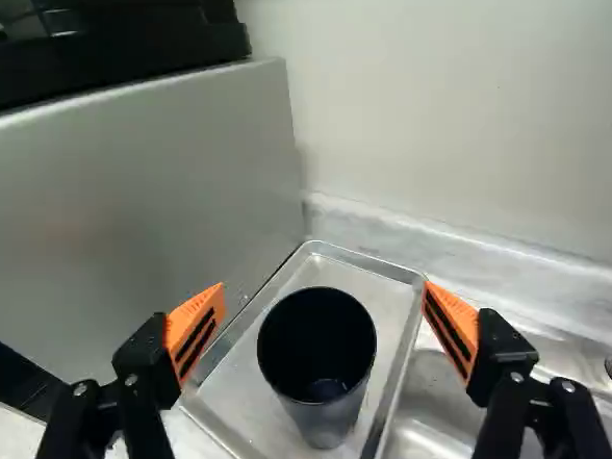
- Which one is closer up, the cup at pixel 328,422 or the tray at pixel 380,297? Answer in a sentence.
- The cup is closest.
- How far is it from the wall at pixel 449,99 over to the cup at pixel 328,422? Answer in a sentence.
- They're about 14.2 inches apart.
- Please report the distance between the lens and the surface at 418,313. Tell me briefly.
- About 13.5 inches.
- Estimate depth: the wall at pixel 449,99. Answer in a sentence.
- It's about 11.6 inches away.
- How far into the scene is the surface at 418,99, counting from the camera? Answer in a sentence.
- It's about 12.3 inches away.
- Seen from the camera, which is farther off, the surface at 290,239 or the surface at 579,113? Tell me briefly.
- the surface at 290,239
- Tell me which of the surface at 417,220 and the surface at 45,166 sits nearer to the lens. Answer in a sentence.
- That's the surface at 45,166.
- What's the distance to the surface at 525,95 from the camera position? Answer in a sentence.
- Its depth is about 10.0 inches.
